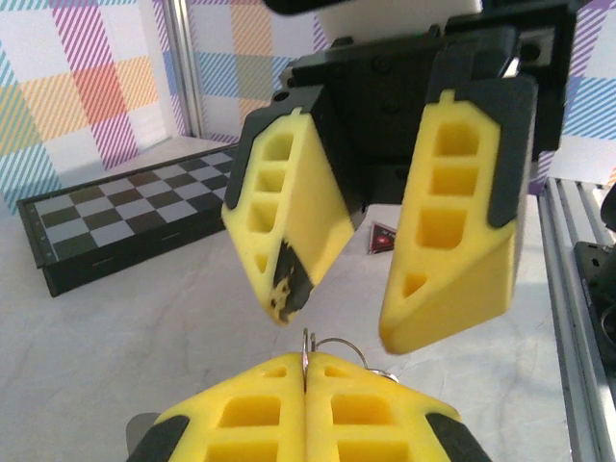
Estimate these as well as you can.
Determine whether the surface at <533, 428> is positioned farther from the camera than the surface at <222, 245>. (yes/no)
No
Let me know the depth of the surface at <446, 141>. I need it in millimetres. A rough figure will do. Digits only.
97
How far does the camera sit from the surface at <310, 153>? I need it in millimetres. A rough figure will do. Digits only.
119
how far away is the surface at <426, 121> from the camera in this shot
I need it in millimetres. A rough figure will do. Digits only.
97
Tell me the distance from the viewpoint to the surface at <196, 260>. I need it in millimetres. A rough figure will do. Digits only.
459
depth of the surface at <219, 158>
I need it in millimetres. A rough figure will do. Digits only.
619
